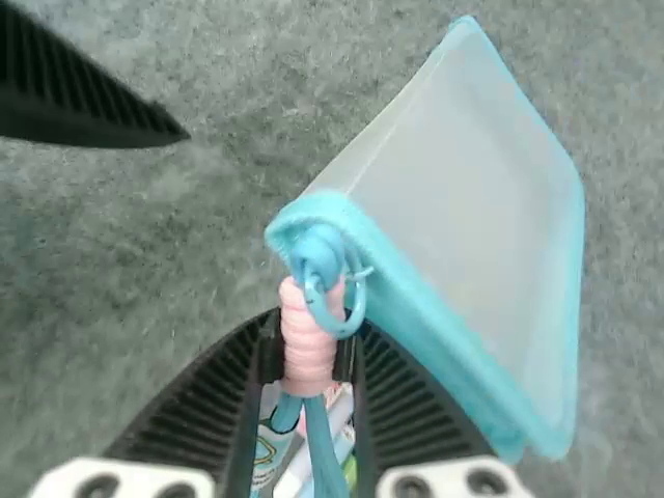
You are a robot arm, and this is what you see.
How far is point (431, 392) from point (519, 84)?
[A] 15 cm [B] 27 cm
=> [B] 27 cm
Estimate the distance from the camera to point (564, 130).
[A] 20 cm [B] 32 cm
=> [B] 32 cm
What is the depth value of point (431, 392)?
[A] 19 cm [B] 5 cm [C] 10 cm
=> [C] 10 cm
Point (519, 84) is how far from the camera?
[A] 48 cm [B] 31 cm
=> [B] 31 cm
Is distance camera to point (630, 311) smaller than 70 cm?
[A] No [B] Yes
=> [B] Yes
